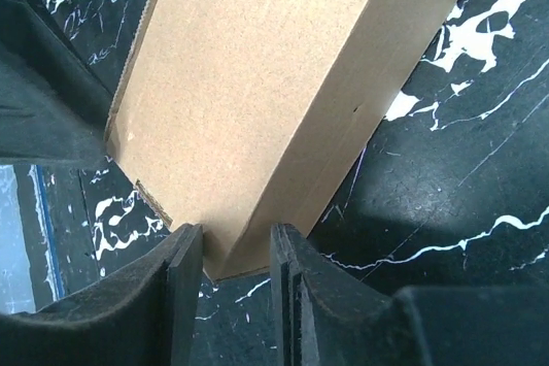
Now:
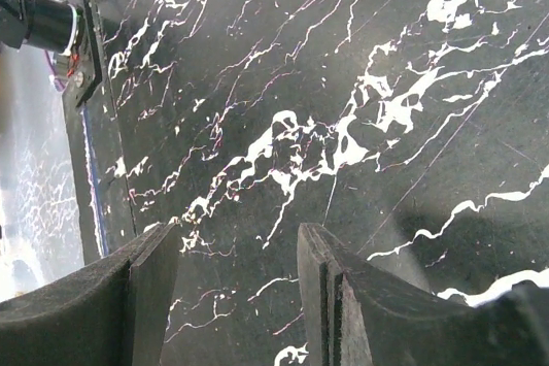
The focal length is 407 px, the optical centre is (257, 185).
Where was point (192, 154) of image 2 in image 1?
hidden
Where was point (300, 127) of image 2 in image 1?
hidden
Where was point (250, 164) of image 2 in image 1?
hidden
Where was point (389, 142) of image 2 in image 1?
[455, 87]
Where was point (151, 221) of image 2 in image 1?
[106, 195]
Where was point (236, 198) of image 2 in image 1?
hidden
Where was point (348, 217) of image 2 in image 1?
[386, 194]
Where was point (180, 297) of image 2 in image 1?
hidden
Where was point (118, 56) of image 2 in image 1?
out of view
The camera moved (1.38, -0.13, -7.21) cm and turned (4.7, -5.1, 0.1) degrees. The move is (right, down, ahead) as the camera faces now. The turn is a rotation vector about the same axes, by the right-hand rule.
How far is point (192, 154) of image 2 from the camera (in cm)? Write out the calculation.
Same point in image 1: hidden, so can't triangulate
Estimated depth ≈ 33.3 cm
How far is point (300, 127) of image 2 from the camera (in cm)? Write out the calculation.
Same point in image 1: hidden, so can't triangulate
Estimated depth ≈ 25.3 cm
